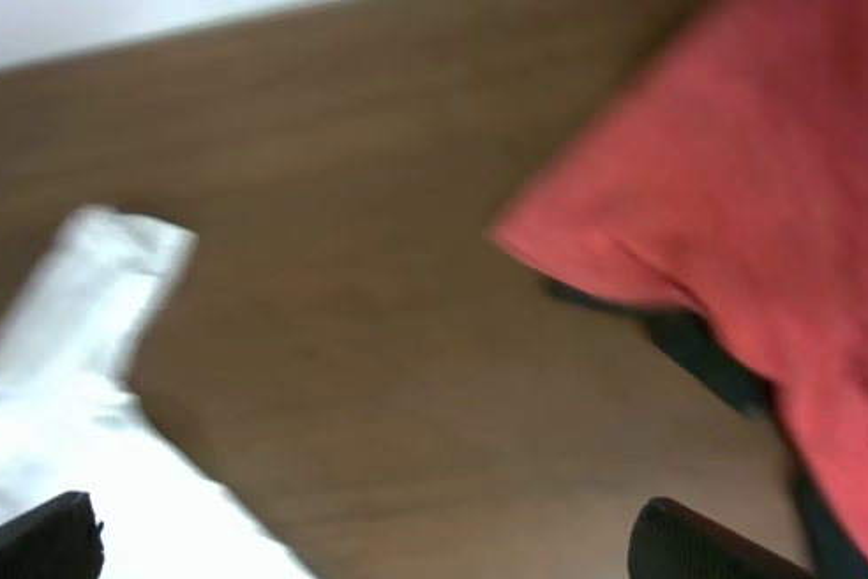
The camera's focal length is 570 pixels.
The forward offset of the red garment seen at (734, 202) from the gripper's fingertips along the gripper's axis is 13 inches.
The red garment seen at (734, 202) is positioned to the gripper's right.
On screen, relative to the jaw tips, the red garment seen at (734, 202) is higher.
